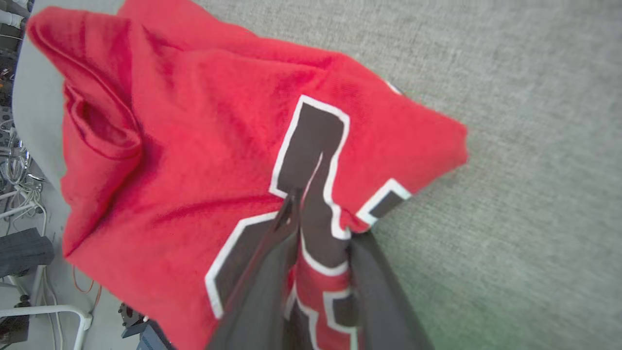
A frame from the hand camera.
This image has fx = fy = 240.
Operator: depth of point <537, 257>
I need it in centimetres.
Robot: 7.2 cm
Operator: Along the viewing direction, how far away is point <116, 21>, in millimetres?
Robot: 132 mm
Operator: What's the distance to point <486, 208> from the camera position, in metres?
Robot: 0.078 m
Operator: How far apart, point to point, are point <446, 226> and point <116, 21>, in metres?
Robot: 0.197 m
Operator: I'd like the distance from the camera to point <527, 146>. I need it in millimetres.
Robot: 73 mm
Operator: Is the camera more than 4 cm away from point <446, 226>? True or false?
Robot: True
